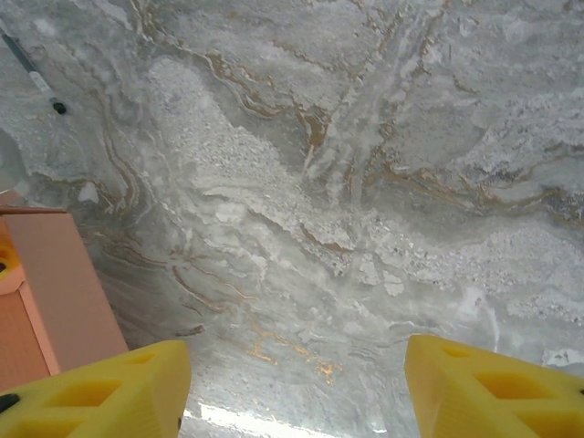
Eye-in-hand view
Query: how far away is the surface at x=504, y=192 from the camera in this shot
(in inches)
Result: 8.6 inches.
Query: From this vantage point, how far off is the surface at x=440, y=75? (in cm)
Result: 23.6 centimeters.
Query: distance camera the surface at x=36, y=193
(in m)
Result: 0.316 meters.
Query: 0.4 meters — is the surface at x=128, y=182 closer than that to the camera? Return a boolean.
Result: True
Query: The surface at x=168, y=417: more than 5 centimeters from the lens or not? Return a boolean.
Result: True
